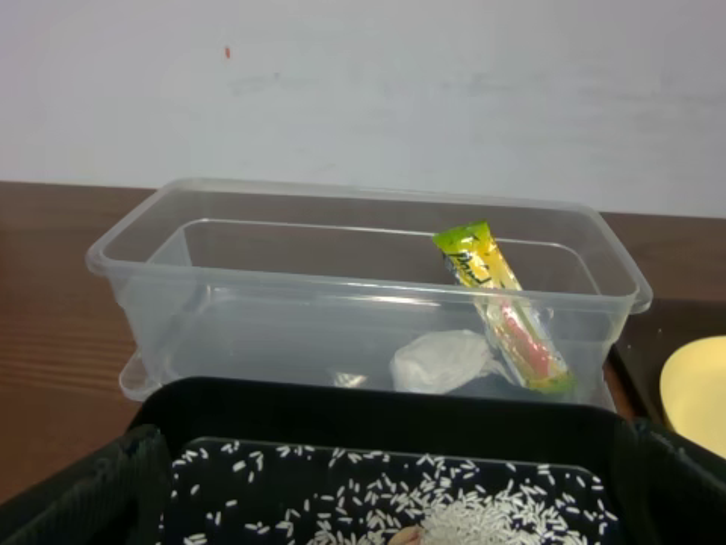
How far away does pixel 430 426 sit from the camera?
27.6 cm

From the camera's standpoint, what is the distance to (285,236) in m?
0.399

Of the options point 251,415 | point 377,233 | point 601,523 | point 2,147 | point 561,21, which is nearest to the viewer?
point 601,523

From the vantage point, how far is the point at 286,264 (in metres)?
0.410

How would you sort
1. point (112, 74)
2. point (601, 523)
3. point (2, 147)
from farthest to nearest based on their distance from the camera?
point (2, 147) → point (112, 74) → point (601, 523)

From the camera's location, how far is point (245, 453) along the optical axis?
0.930 ft

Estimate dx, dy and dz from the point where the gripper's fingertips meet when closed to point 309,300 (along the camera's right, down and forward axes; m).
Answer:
(-0.034, -0.018, 0.186)

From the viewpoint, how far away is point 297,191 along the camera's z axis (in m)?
0.386

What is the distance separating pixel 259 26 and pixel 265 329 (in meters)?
0.379

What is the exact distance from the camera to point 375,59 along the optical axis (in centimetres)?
53.4

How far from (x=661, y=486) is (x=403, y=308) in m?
0.208

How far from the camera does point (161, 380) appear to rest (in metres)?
0.329

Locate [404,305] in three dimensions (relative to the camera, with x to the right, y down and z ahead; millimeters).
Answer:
(24, 18, 275)

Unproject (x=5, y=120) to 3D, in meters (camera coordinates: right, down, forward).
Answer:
(-0.435, -0.185, 0.616)

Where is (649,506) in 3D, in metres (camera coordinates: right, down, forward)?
(0.045, 0.036, 0.074)

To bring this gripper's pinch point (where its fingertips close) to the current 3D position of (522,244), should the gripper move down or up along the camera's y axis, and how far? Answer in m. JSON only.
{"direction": "up", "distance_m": 0.055}

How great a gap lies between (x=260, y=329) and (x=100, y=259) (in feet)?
0.317

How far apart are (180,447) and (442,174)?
1.399 feet

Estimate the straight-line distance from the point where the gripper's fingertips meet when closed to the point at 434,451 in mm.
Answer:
202

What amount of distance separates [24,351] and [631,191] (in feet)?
2.071

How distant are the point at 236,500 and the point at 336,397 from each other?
7.3cm

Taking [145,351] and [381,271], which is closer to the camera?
[145,351]

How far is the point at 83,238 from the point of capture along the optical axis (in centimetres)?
52.6

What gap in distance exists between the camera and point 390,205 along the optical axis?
1.238 ft

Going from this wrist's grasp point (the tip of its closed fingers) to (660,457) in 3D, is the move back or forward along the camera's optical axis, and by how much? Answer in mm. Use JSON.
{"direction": "back", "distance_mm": 22}

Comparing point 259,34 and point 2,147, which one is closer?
point 259,34
